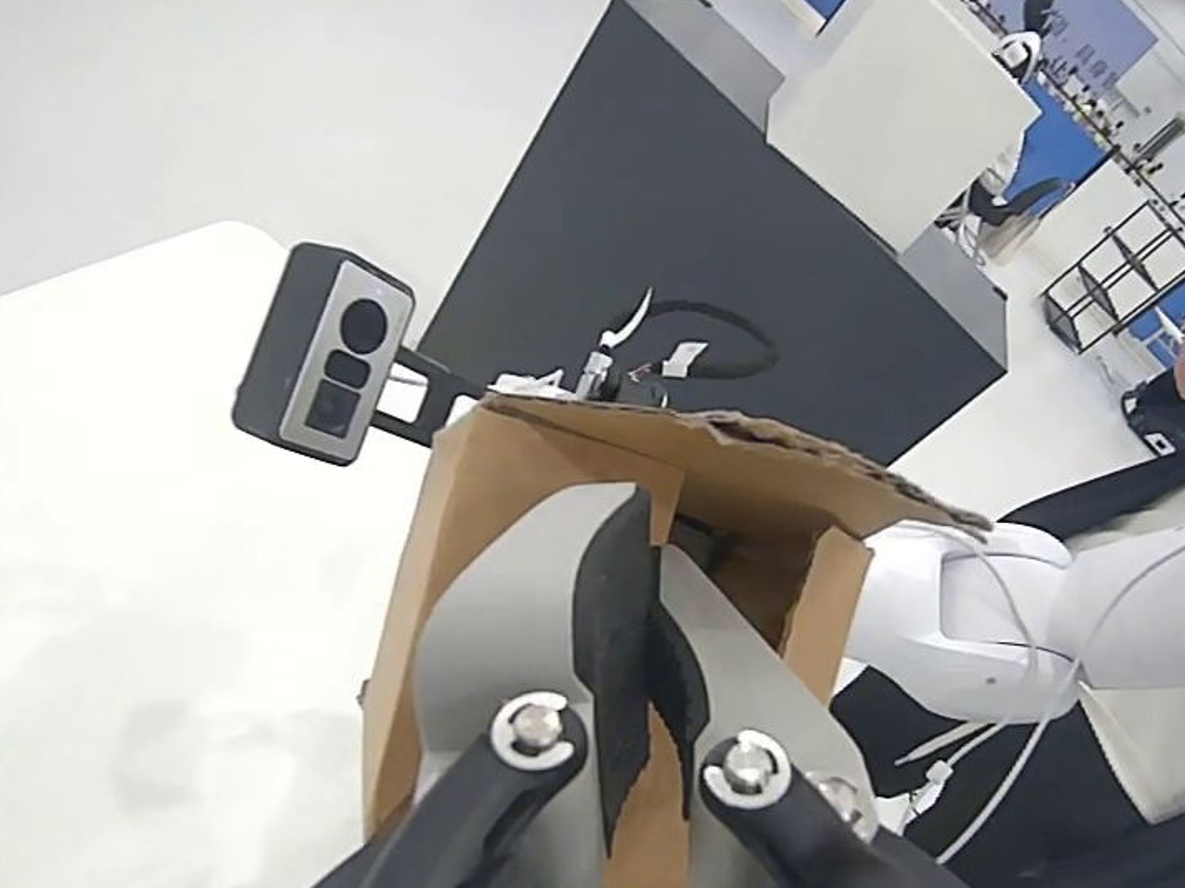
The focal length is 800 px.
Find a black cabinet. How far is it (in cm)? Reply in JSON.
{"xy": [672, 170], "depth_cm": 110.3}
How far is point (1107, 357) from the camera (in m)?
5.699
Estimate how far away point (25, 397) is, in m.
0.512
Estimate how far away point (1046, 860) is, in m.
0.744
